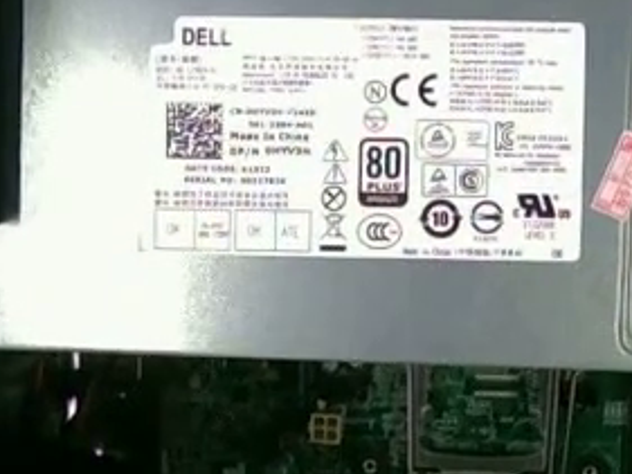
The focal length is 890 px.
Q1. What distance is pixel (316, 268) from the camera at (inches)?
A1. Roughly 6.4 in from the viewpoint.

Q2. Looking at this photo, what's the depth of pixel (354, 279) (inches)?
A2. I'd estimate 6.3 in.

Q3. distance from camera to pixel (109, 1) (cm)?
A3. It's about 16.5 cm away.

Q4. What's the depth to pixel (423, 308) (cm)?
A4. Pixel (423, 308) sits about 15.9 cm away.

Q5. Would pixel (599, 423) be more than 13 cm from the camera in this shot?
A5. yes

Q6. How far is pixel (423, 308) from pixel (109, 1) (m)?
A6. 0.079 m

